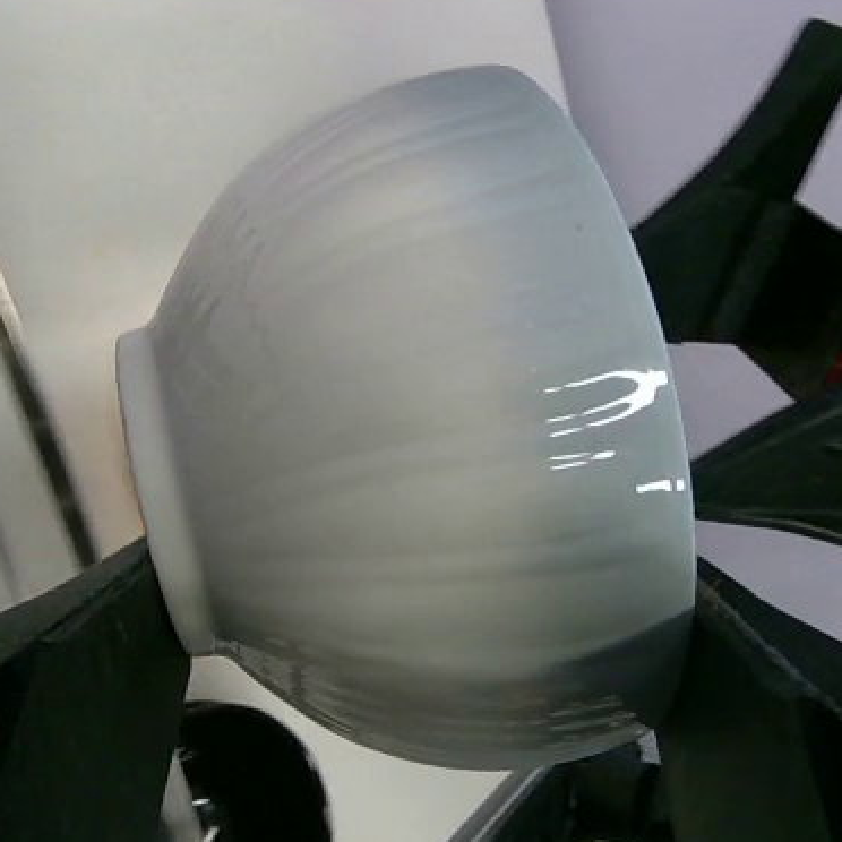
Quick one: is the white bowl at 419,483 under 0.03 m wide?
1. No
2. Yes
1.
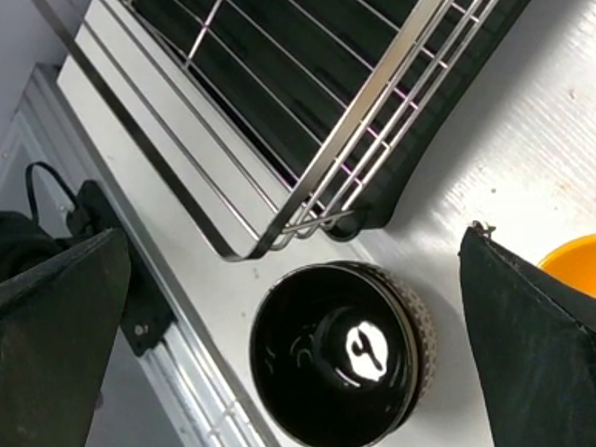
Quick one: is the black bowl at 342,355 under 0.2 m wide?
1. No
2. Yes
2.
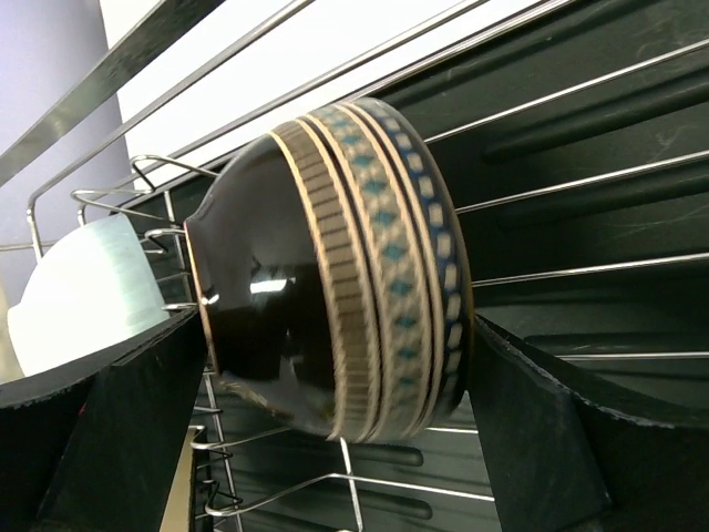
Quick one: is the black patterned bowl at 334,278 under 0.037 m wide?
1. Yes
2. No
2.
